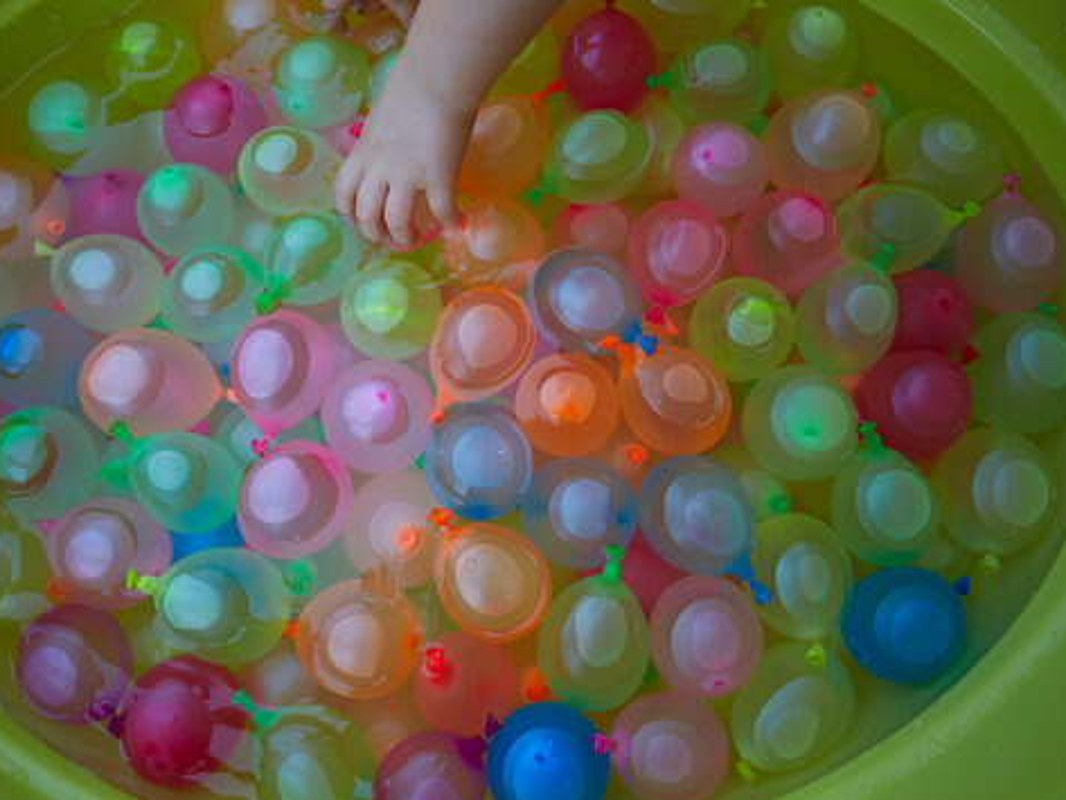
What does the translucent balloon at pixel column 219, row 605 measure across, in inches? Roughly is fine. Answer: 2 inches.
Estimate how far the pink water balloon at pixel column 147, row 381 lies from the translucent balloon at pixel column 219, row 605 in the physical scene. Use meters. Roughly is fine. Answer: 0.12 meters.
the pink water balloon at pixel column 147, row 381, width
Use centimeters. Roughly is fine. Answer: 5 centimeters.
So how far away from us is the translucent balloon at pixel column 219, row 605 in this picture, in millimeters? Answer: 630 millimeters.
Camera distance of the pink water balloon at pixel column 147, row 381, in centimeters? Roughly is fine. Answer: 65 centimeters.
